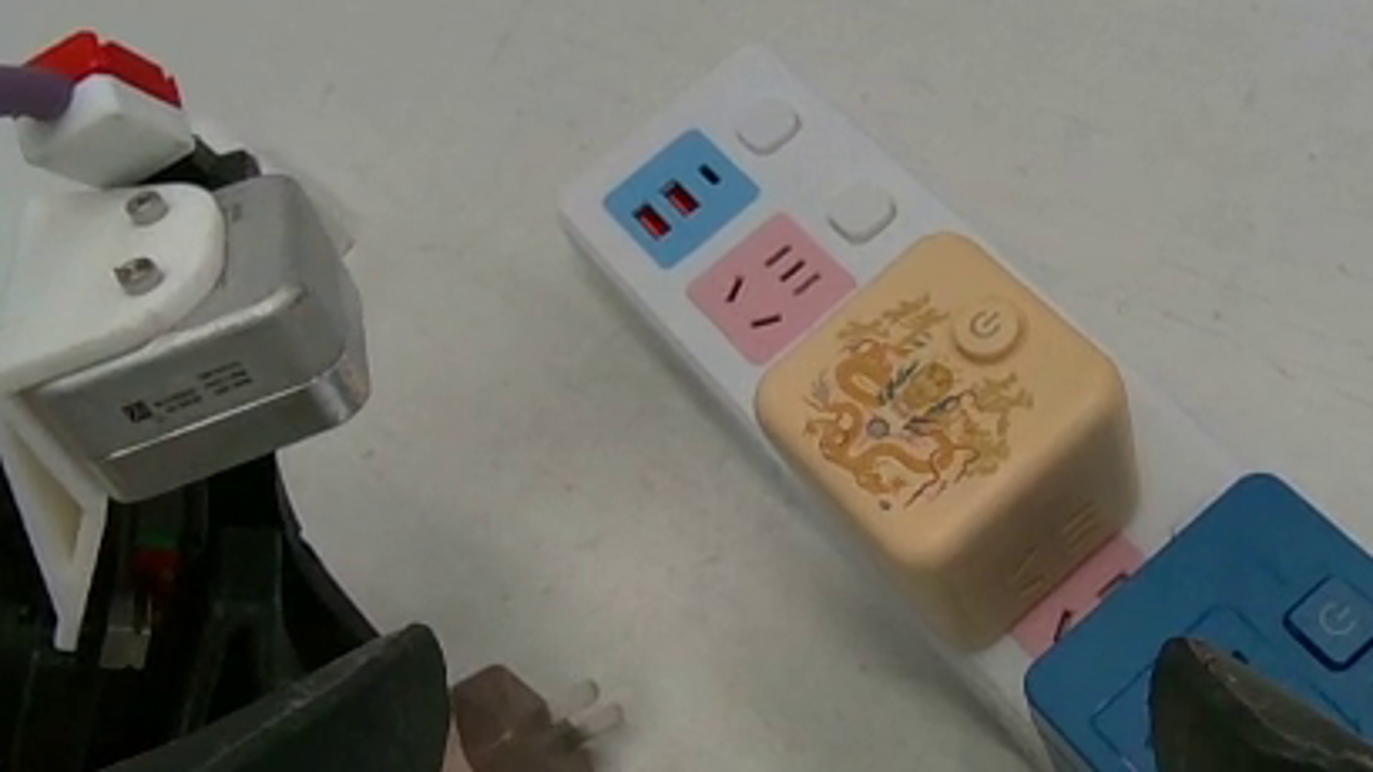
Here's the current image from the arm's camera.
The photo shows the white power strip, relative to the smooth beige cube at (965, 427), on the left.
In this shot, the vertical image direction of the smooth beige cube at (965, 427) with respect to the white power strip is down.
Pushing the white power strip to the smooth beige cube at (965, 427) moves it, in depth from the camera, closer
